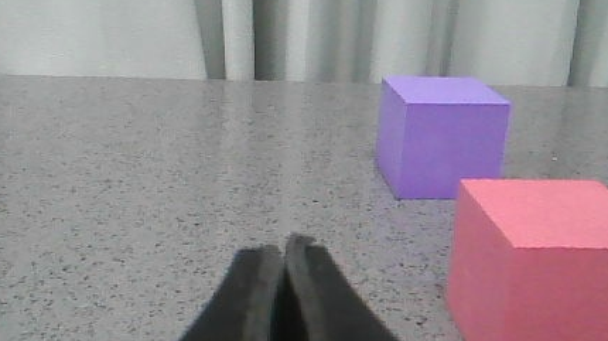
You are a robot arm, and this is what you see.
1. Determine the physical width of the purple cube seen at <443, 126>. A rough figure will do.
8 centimeters.
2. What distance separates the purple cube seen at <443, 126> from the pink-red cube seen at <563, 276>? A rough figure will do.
17 centimeters.
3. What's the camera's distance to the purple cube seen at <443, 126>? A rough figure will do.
40 centimeters.
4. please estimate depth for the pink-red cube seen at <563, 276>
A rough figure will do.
24 centimeters.
